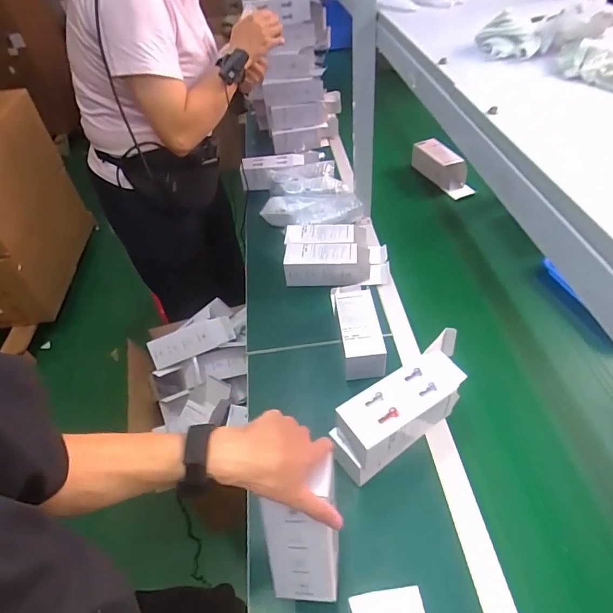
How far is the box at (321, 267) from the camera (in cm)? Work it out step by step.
Edges: (283, 264), (370, 264)
Actual span ≈ 20.3 cm
Span in the image = 370 - 283 = 87 px
Focal length ≈ 410 px
Distance from the camera = focal length · actual span / span in the image = 410 · 20.3 / 87 = 95.7 cm
